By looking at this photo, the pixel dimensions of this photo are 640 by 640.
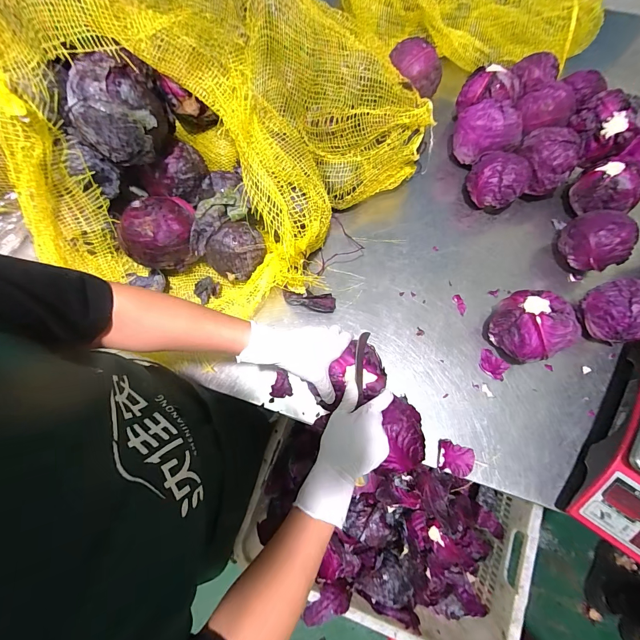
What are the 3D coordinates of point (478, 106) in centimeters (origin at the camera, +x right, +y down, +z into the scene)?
(30.8, -41.4, 61.7)

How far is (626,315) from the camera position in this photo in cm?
48.5

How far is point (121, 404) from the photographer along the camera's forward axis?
0.28m

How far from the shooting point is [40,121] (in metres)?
0.46

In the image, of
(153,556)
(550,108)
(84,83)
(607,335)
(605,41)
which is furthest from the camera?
(605,41)

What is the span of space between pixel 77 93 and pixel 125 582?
569 millimetres

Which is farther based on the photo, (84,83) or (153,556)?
(84,83)

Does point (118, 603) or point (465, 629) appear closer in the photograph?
point (118, 603)

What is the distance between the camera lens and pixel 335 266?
2.023 feet

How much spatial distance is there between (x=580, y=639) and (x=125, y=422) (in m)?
1.50

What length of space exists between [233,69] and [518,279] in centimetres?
61.9

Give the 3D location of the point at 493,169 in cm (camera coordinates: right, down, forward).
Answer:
(32.3, -28.0, 59.2)

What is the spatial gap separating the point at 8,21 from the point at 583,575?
186.9 cm

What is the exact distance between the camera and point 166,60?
50.3 cm

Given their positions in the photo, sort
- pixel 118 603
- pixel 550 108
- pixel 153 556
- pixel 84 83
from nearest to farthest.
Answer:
pixel 118 603 → pixel 153 556 → pixel 84 83 → pixel 550 108

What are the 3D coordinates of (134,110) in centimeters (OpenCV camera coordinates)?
(-26.8, -30.3, 45.9)

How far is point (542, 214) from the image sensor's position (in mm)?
662

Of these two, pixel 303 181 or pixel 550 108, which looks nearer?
pixel 303 181

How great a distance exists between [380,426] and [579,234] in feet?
1.63

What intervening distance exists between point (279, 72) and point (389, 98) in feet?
0.74

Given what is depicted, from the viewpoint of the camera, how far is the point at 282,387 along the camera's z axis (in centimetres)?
53.0

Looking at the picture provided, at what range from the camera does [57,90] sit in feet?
1.58

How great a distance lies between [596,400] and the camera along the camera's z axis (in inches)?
20.62
